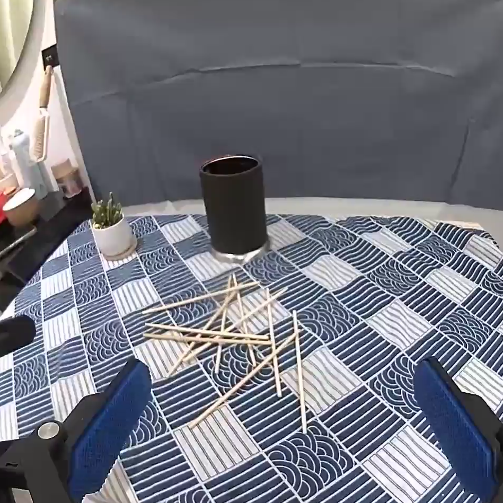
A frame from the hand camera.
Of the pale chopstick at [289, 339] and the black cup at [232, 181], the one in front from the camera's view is the pale chopstick.
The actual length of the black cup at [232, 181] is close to 0.18 m.
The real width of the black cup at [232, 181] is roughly 0.10 m.
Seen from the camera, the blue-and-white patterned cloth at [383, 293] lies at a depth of 0.49 m.
